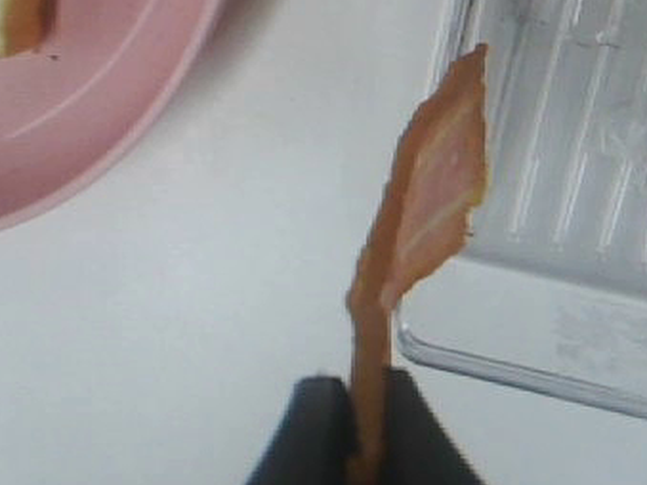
Operator: Need depth of point (109, 449) from the camera. No need to be exact. Write numbers in words.
Robot: twenty-nine centimetres
Operator: Distance between point (541, 340) and point (172, 314) please
No need to be exact. Write numbers in words.
Robot: ten centimetres
Operator: Of the two, point (541, 340) and point (172, 314), which one is farther back?
Robot: point (172, 314)
